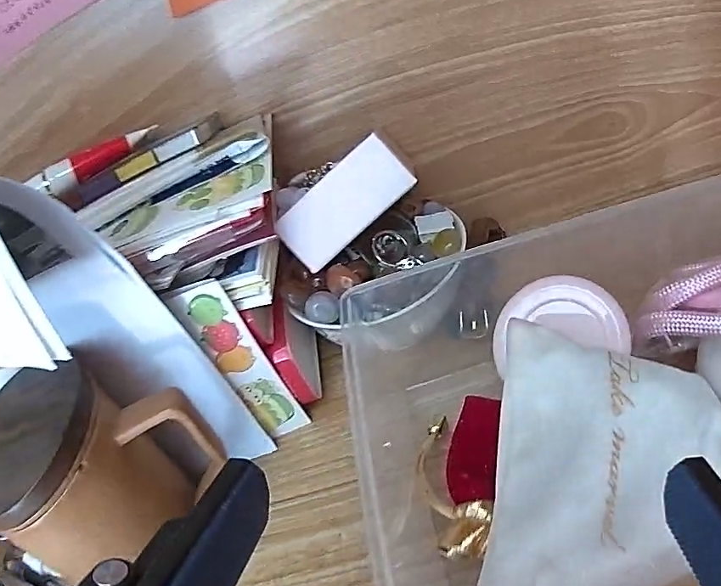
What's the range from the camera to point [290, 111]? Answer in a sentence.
From the lens, point [290, 111] is about 0.298 m away.
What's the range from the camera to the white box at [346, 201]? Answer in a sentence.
From the lens, the white box at [346, 201] is about 0.257 m away.
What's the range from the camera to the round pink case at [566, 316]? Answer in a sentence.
From the lens, the round pink case at [566, 316] is about 0.210 m away.
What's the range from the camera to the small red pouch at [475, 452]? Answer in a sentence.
From the lens, the small red pouch at [475, 452] is about 0.221 m away.
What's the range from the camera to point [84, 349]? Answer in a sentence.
From the lens, point [84, 349] is about 0.223 m away.
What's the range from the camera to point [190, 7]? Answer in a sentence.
From the lens, point [190, 7] is about 0.252 m away.
